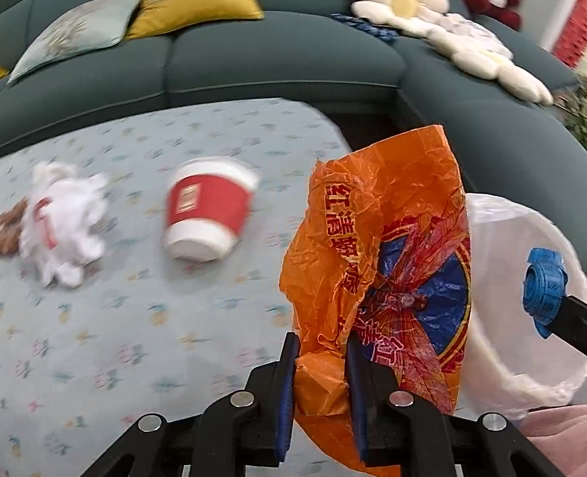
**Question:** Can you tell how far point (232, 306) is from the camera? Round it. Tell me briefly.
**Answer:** Approximately 24cm.

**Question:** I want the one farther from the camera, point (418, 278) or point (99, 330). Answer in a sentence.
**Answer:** It's point (99, 330).

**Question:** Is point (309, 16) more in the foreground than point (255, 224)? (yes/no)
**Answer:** no

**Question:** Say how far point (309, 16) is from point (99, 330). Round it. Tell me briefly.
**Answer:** About 116cm apart.

